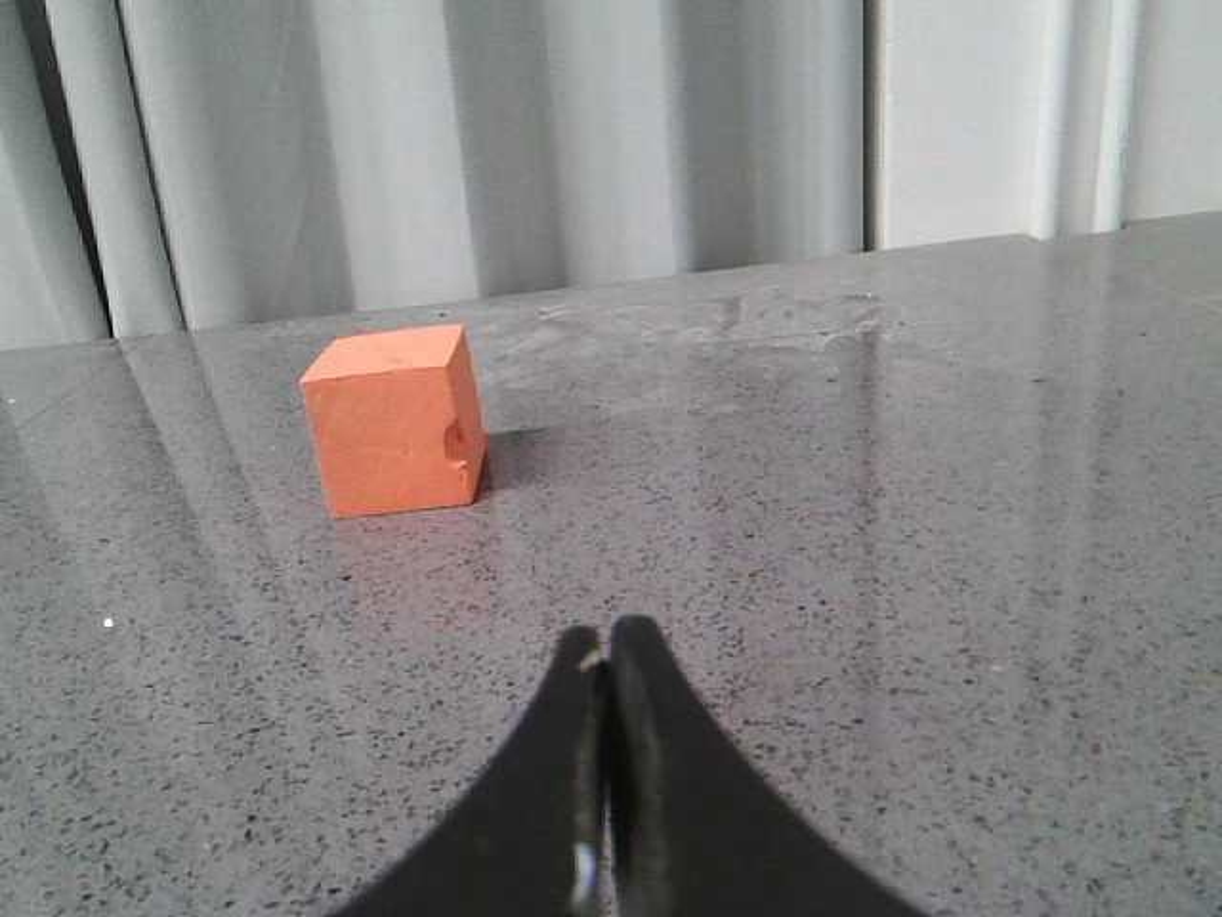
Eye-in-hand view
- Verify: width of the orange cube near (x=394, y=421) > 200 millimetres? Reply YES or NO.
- NO
